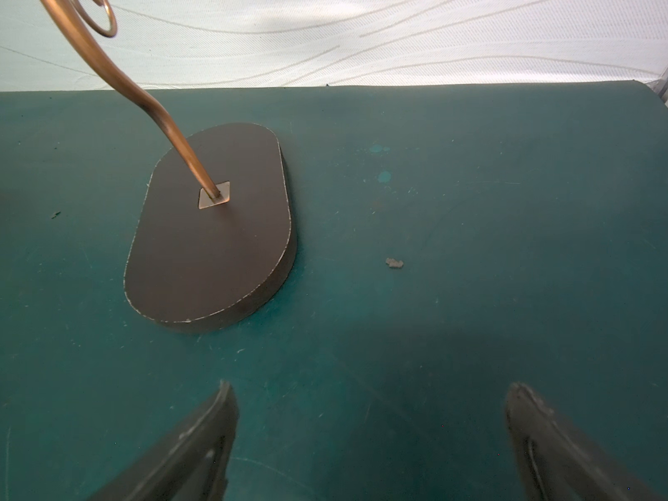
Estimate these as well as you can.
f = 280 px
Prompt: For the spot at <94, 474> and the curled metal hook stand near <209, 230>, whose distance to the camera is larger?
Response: the curled metal hook stand near <209, 230>

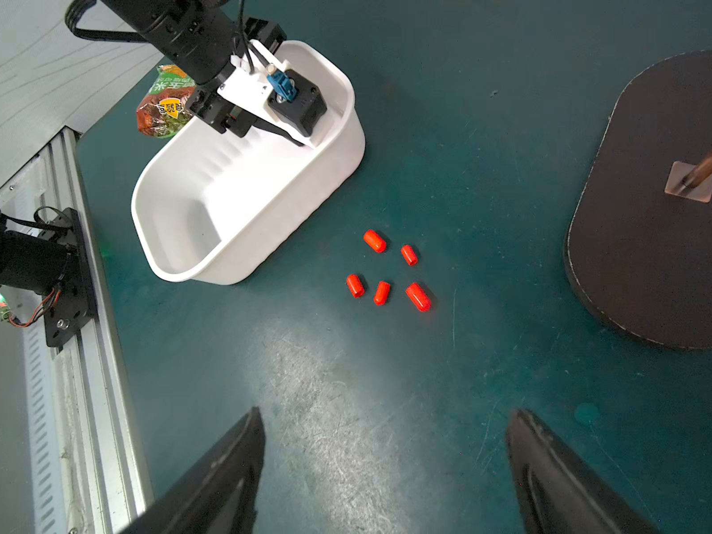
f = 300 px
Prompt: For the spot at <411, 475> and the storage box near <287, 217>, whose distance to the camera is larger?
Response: the storage box near <287, 217>

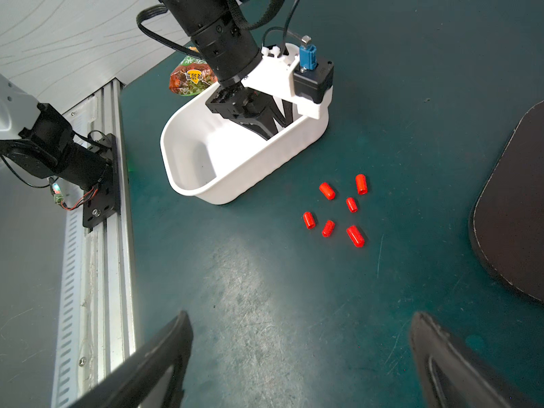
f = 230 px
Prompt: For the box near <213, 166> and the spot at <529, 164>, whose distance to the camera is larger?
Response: the box near <213, 166>

